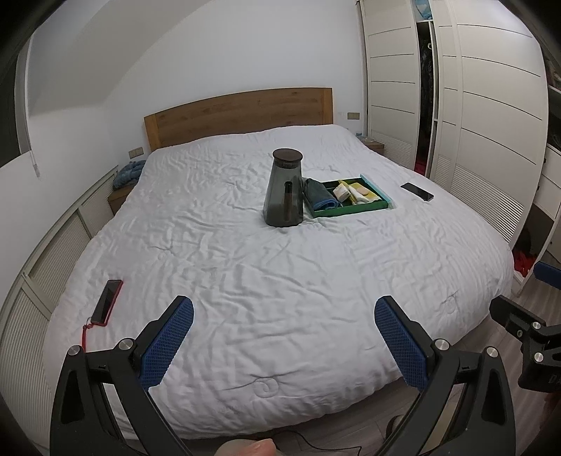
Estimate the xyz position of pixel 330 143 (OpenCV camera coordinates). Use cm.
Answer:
(36.4, -69.1, 148.1)

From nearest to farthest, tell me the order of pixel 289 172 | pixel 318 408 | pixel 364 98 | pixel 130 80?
1. pixel 318 408
2. pixel 289 172
3. pixel 130 80
4. pixel 364 98

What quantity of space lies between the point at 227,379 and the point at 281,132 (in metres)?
1.786

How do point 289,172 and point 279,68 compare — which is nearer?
point 289,172

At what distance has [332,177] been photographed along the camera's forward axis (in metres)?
1.016

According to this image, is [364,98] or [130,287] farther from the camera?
[364,98]

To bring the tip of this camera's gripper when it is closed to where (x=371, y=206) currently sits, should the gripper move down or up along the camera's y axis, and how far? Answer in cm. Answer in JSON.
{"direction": "up", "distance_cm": 14.5}

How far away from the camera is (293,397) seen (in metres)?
0.334

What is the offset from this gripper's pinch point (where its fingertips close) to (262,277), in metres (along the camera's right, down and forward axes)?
(-0.045, 0.065, 0.396)

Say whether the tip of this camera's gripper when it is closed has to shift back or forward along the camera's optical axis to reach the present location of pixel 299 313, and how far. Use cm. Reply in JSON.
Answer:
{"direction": "forward", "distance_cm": 31.5}

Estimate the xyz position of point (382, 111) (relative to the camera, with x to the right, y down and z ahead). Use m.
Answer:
(1.089, -1.351, 1.864)

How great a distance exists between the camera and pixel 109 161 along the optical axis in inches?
64.66

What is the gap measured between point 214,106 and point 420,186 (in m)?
1.871

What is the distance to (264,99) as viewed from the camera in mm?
1821

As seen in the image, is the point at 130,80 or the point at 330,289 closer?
the point at 330,289

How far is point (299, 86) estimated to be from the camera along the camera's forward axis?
185.4 centimetres

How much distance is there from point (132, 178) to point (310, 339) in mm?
2168

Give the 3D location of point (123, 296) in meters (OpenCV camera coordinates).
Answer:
(-0.449, 0.172, 0.483)

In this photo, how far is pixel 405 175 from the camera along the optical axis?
102.6cm

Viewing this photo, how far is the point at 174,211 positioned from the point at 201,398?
741 mm

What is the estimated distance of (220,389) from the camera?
333 mm

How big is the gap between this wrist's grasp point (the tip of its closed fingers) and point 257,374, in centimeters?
32.3

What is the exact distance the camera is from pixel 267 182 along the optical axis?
0.999 meters

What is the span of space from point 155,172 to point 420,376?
5.565 ft

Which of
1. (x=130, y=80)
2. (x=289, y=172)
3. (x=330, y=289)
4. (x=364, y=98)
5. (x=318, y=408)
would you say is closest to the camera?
(x=318, y=408)

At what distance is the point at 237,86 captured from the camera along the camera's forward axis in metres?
1.738

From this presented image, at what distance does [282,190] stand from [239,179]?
48.0cm
